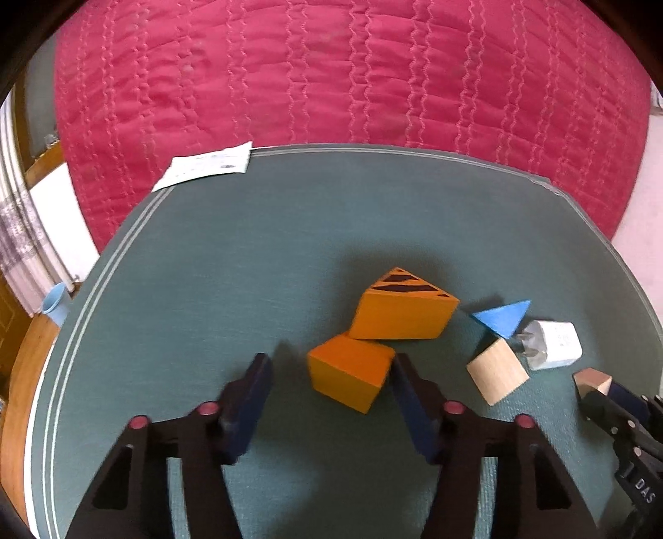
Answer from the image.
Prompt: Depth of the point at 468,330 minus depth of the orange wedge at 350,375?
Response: ~0.054 m

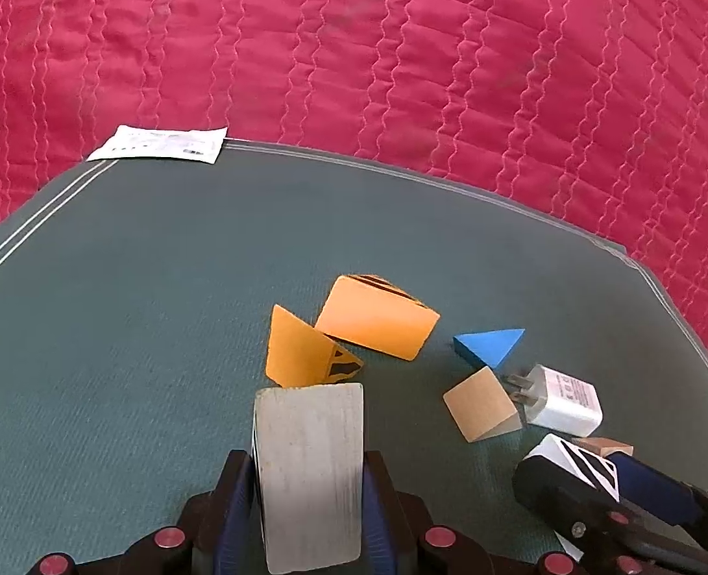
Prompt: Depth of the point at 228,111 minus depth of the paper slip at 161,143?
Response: ~0.076 m

